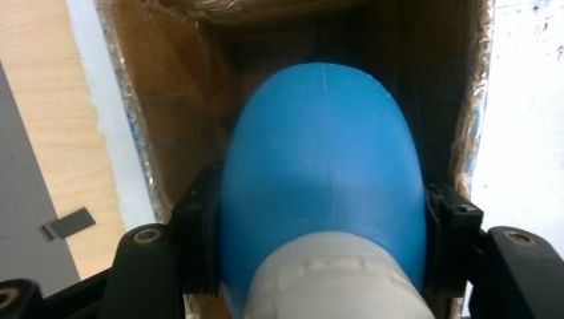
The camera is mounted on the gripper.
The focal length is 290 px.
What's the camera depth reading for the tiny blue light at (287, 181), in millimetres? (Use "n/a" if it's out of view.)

n/a

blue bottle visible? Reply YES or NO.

YES

